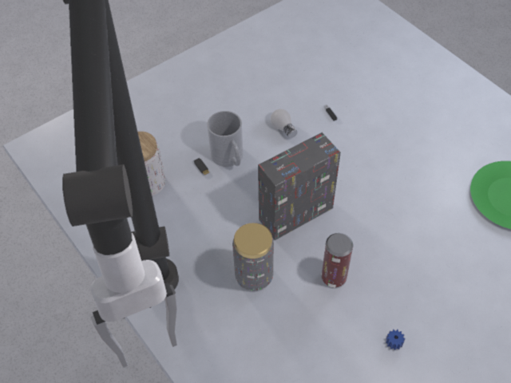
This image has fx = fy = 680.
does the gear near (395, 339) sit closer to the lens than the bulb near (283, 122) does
Yes.

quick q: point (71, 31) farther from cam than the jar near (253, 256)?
No.

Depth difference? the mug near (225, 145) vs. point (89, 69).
About 73 cm.

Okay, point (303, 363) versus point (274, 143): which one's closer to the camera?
Point (303, 363).

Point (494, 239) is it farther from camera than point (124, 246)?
Yes.

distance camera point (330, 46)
About 181 cm.

